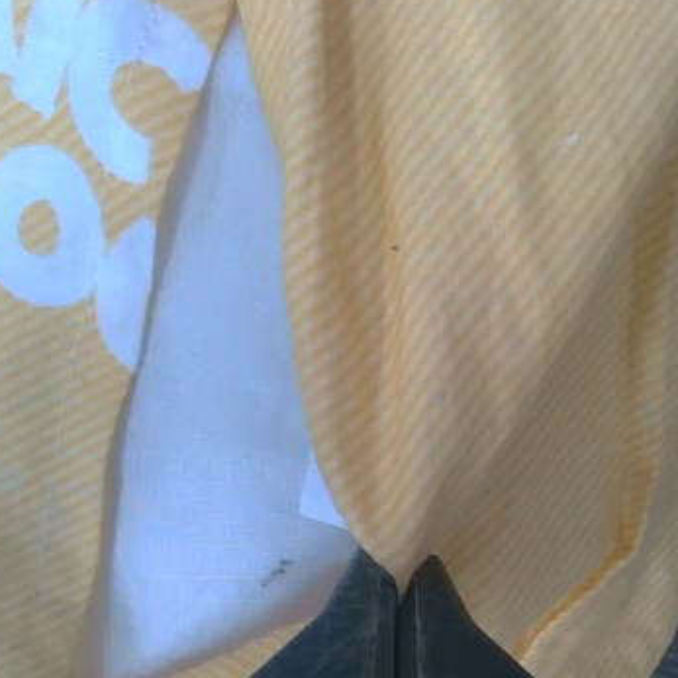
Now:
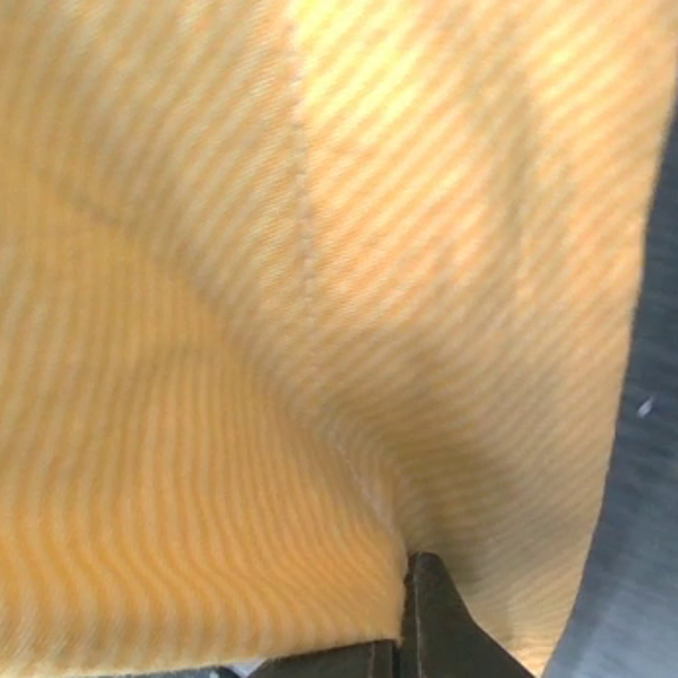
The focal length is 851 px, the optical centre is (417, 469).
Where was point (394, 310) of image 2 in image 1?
out of view
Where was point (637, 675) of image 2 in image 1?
out of view
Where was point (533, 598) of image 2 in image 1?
out of view
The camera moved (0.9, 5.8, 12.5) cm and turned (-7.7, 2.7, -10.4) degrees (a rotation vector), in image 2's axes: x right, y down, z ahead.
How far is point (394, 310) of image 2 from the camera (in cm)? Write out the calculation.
Same point in image 1: out of view, so can't triangulate
Depth by eye ≈ 13.3 cm
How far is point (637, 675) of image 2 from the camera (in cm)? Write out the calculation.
Same point in image 1: out of view, so can't triangulate
Depth by eye ≈ 18.7 cm
